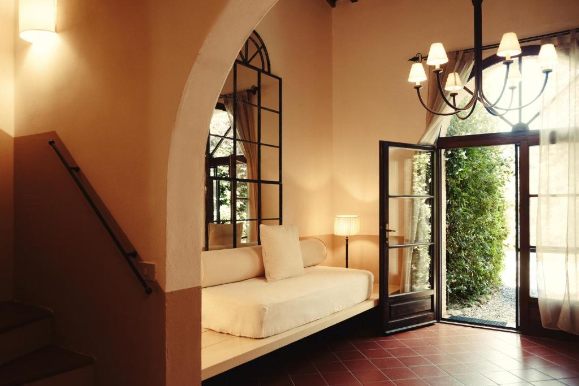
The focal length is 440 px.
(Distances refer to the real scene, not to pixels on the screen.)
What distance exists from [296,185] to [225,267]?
1876 mm

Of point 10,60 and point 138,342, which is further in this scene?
point 10,60

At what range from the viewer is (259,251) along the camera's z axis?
4.36m

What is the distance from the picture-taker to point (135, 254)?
2.40 meters

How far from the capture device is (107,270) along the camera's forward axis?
2592 millimetres

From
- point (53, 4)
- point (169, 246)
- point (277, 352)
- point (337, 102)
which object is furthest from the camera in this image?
point (337, 102)

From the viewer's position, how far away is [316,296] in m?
3.82

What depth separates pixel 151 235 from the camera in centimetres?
237

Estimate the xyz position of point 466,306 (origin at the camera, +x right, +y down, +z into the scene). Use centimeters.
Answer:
(262, 168, 654)

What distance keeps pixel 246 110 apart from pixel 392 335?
9.44 feet

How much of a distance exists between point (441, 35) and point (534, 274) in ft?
9.55

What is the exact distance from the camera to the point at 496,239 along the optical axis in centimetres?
679

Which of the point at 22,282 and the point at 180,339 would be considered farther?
the point at 22,282

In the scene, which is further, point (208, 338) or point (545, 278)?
point (545, 278)

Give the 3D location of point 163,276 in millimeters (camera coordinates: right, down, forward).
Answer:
(-655, 436, 2305)

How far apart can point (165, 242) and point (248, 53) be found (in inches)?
124

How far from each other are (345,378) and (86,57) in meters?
2.98

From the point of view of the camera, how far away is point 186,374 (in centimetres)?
239

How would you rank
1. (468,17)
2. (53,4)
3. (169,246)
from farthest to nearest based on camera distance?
(468,17), (53,4), (169,246)

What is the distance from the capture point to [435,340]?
452 centimetres

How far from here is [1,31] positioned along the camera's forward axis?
123 inches

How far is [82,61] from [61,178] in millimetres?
760

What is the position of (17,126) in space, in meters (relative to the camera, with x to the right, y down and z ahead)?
(-1.94, -0.48, 3.16)
